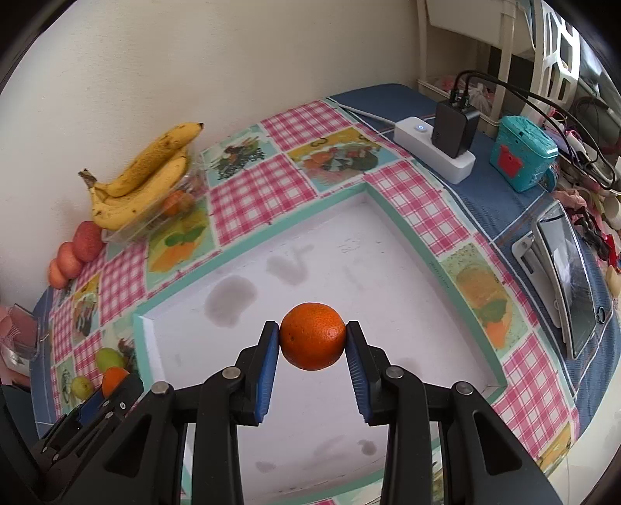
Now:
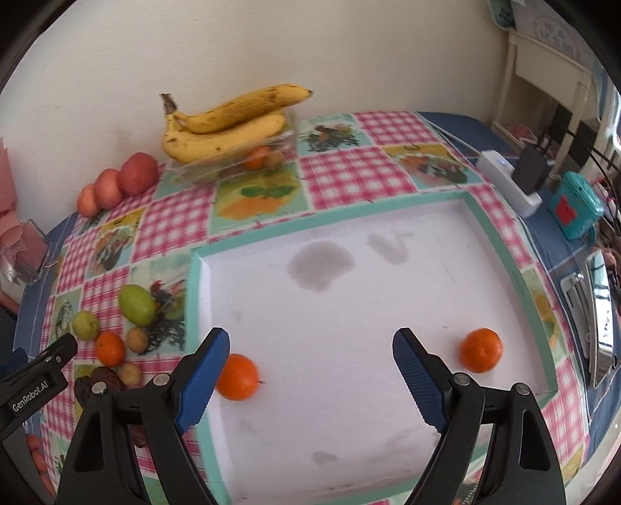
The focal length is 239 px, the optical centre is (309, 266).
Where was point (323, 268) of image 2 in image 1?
[232, 304]
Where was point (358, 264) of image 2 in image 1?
[260, 293]
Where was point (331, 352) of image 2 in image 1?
hidden
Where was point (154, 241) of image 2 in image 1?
[112, 303]
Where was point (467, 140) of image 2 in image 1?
[383, 112]
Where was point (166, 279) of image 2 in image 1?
[126, 336]
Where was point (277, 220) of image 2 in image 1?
[192, 266]
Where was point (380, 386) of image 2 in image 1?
[295, 404]
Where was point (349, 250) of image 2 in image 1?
[252, 281]
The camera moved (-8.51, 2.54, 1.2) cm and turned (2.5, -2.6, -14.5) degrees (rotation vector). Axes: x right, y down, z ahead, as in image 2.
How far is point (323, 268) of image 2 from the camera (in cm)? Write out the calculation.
Same point in image 1: (232, 304)
Lens distortion: small
Without the rotation = (232, 304) rotated by (-2.5, 2.6, 14.5) degrees = (235, 295)
Shift in x = 235 - 323 = -88 px
Pixels from centre = 235 - 309 = -74 px
Depth = (focal length * move right - pixels from centre * move ahead) / shift = (239 * (-8.51) - (-74) * 1.2) / (-88) = (-2033.89 - (-88.8)) / (-88) = -1945.09 / (-88) = 22.1 cm
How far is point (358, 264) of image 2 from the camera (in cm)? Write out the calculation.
Same point in image 1: (260, 293)
Lens distortion: small
Without the rotation = (260, 293) rotated by (-2.5, 2.6, 14.5) degrees = (264, 291)
Shift in x = 264 - 358 = -94 px
Pixels from centre = 264 - 309 = -45 px
Depth = (focal length * move right - pixels from centre * move ahead) / shift = (239 * (-8.51) - (-45) * 1.2) / (-94) = (-2033.89 - (-54)) / (-94) = -1979.89 / (-94) = 21.1 cm
